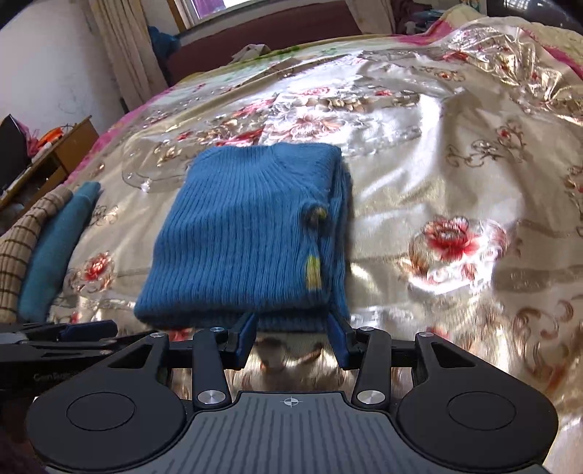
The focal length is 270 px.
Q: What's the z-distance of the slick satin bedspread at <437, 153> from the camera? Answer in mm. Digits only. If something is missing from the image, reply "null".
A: 254
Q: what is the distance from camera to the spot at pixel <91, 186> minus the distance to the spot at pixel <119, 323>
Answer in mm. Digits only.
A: 188
